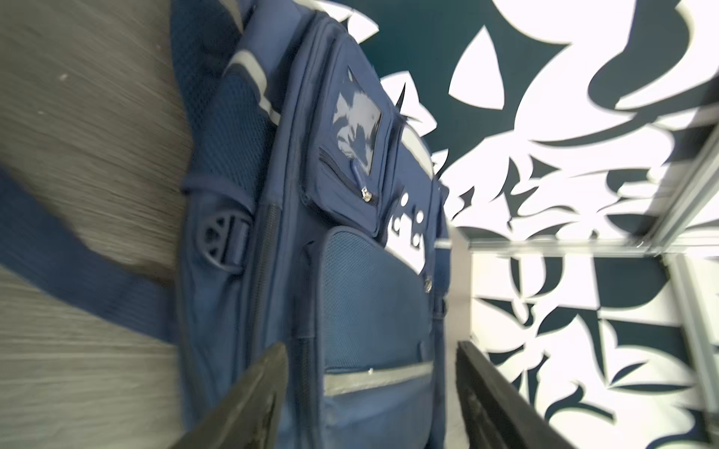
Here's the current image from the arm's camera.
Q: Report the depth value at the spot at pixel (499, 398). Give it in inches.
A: 2.8 inches or so.
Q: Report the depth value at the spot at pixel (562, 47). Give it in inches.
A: 11.2 inches or so.
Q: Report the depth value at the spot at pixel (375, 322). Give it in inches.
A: 8.8 inches or so.
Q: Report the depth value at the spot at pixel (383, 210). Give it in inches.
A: 10.6 inches or so.
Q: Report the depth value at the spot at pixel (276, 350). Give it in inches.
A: 3.3 inches or so.
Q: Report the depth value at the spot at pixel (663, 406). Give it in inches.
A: 20.7 inches or so.
